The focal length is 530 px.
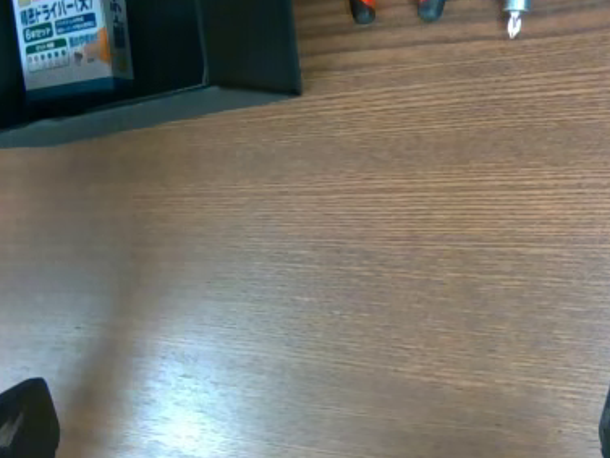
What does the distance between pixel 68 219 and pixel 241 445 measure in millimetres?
204

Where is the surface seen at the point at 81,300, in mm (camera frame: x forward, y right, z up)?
(400, -165, -53)

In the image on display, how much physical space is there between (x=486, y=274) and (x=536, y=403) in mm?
72

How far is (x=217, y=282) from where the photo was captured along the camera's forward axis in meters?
0.344

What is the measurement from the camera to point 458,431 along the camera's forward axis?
0.947ft

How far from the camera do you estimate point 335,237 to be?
0.302 meters

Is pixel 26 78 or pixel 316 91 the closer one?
pixel 316 91

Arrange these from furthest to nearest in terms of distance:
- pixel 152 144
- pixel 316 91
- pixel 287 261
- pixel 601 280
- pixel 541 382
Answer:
pixel 152 144, pixel 287 261, pixel 316 91, pixel 541 382, pixel 601 280

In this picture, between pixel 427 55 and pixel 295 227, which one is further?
pixel 295 227

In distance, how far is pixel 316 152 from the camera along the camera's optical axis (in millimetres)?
299

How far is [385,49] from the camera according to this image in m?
0.272

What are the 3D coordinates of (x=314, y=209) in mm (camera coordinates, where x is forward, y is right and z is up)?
(305, 6, 11)

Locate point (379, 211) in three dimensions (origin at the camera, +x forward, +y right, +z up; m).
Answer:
(0.288, 0.041, 0.010)

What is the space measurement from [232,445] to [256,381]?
0.054 m

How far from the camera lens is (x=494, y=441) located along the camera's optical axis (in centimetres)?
28.1

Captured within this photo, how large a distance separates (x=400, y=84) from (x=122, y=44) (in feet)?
0.589

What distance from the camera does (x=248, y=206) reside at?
12.76 inches

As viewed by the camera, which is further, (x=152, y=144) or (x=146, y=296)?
(x=146, y=296)

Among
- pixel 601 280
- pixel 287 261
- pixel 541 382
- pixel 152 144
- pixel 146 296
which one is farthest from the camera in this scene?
pixel 146 296

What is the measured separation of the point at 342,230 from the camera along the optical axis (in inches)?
11.82

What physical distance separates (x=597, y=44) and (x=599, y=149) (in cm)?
4.8

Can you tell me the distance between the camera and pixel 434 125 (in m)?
0.268

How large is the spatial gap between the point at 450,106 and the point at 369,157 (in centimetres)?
5.1
